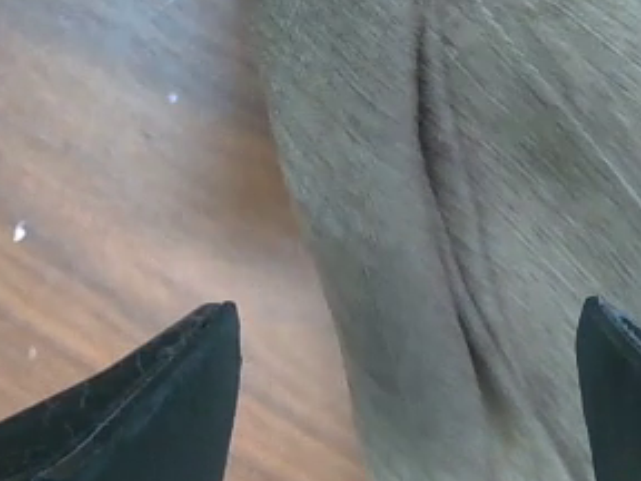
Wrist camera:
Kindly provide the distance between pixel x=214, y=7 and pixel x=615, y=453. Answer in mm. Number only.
110
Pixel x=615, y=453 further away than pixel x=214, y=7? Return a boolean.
false
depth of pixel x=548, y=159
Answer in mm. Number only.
178
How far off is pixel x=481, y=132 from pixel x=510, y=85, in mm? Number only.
11
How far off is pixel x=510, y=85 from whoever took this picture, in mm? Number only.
172
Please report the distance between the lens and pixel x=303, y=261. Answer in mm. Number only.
193
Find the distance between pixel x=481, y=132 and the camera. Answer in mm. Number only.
177
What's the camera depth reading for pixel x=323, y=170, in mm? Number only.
184
